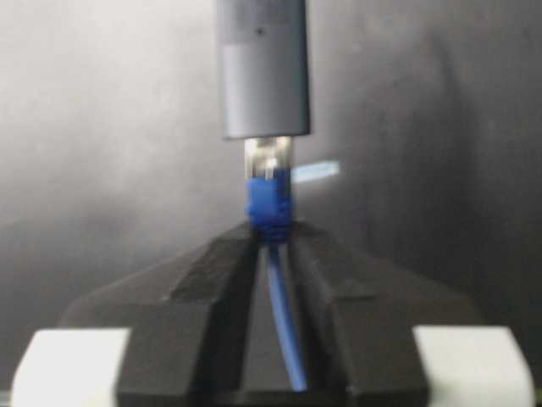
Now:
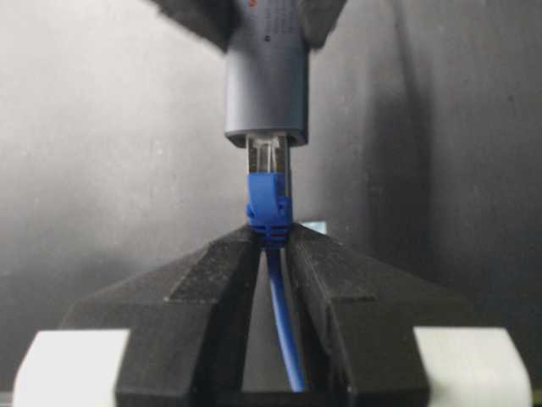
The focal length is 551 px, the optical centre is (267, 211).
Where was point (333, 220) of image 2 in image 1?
[345, 161]
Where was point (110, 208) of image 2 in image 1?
[117, 153]
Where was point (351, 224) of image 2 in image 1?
[364, 164]
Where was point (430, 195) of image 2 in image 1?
[446, 134]
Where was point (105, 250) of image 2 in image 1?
[112, 196]
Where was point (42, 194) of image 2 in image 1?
[48, 141]
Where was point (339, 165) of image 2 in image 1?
[351, 106]
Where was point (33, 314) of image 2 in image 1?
[41, 260]
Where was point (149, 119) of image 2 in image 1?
[156, 63]
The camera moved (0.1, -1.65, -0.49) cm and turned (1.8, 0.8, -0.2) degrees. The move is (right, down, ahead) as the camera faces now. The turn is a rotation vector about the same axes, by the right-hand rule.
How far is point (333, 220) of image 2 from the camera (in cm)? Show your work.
Same point in image 1: (345, 161)
Lens distortion: small
Without the rotation = (345, 161) rotated by (-1.8, -0.8, 0.2) degrees = (337, 179)
Disparity in y = 179 - 220 = -41 px
Pixels from centre = 179 - 211 = -32 px
Depth = (focal length · move down - pixels from centre · move ahead) / disparity = (551 · (-1.65) - (-32) · (-0.49)) / (-41) = (-909.15 - 15.68) / (-41) = -924.83 / (-41) = 22.6 cm
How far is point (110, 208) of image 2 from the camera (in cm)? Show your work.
Same point in image 1: (117, 153)
Lens distortion: small
Without the rotation = (117, 153) rotated by (-1.8, -0.8, 0.2) degrees = (109, 170)
Disparity in y = 170 - 208 = -38 px
Pixels from centre = 170 - 211 = -41 px
Depth = (focal length · move down - pixels from centre · move ahead) / disparity = (551 · (-1.65) - (-41) · (-0.49)) / (-38) = (-909.15 - 20.09) / (-38) = -929.24 / (-38) = 24.5 cm
